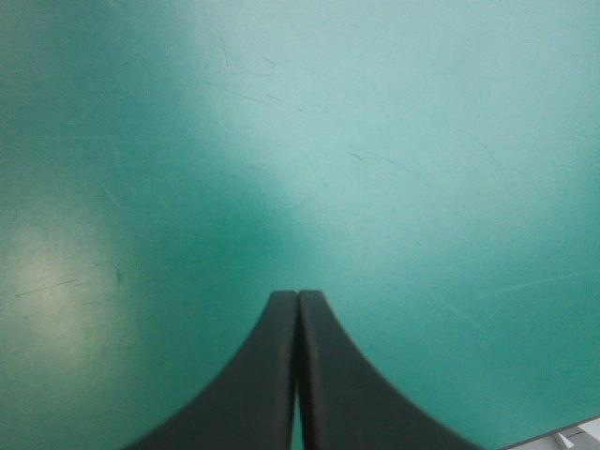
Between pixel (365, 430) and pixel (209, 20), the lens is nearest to pixel (365, 430).
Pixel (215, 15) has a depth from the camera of twenty-one centimetres.
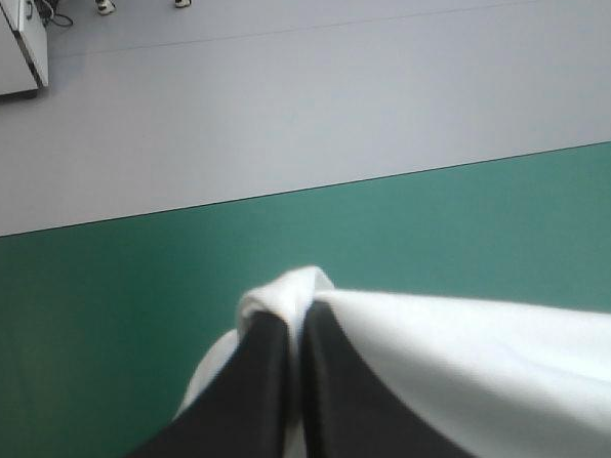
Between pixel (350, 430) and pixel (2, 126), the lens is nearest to pixel (350, 430).
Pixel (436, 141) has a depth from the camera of sixty-two centimetres.
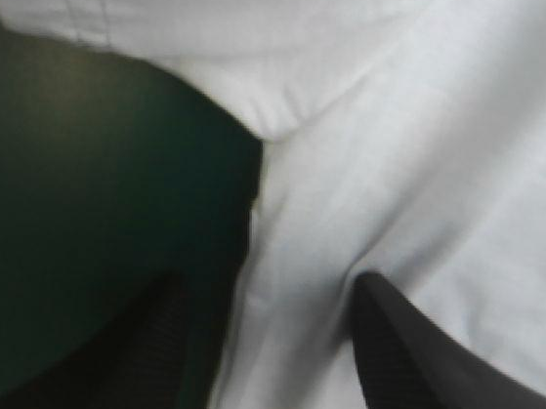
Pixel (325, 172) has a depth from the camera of eleven centimetres.
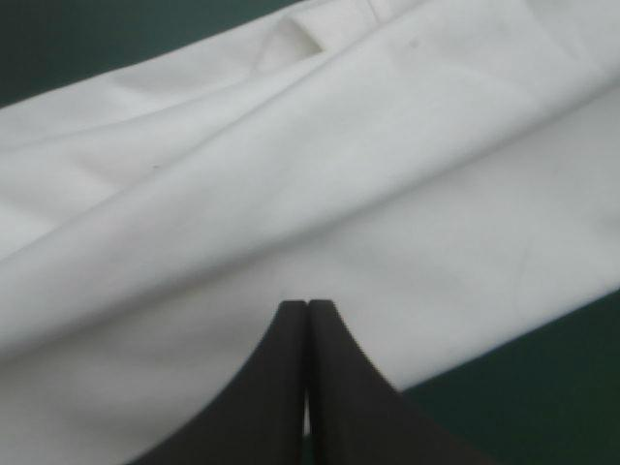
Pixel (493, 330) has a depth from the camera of eighteen centimetres.
